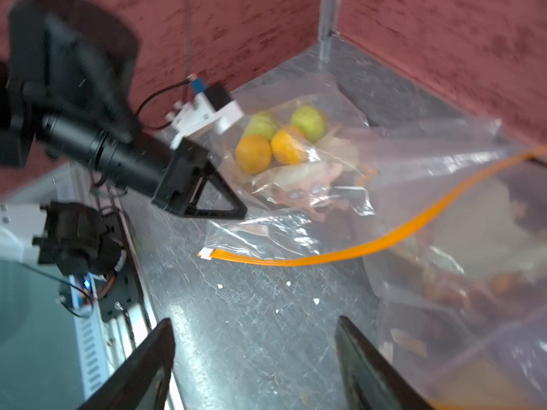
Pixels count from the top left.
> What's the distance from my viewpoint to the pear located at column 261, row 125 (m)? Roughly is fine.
0.47 metres.
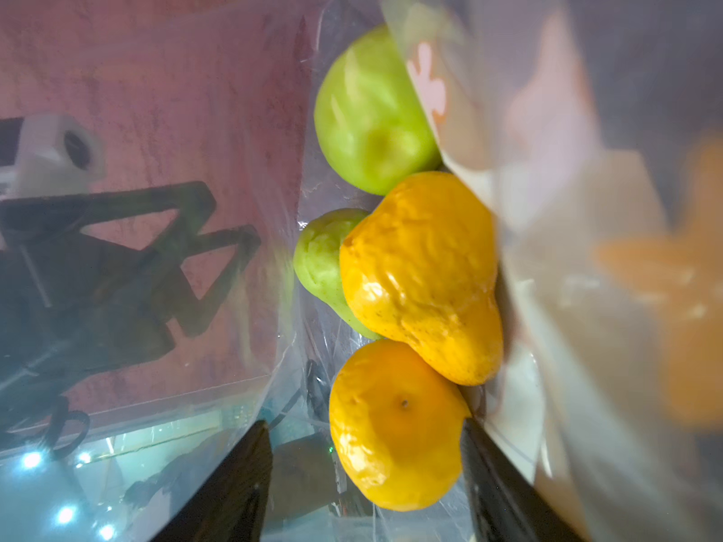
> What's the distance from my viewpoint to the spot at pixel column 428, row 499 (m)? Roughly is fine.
0.12 metres.
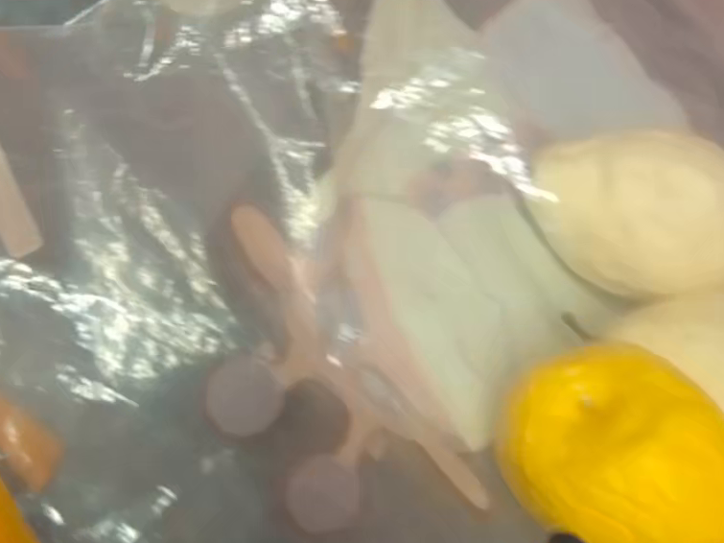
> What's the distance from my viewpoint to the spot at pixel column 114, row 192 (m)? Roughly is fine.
0.22 metres.
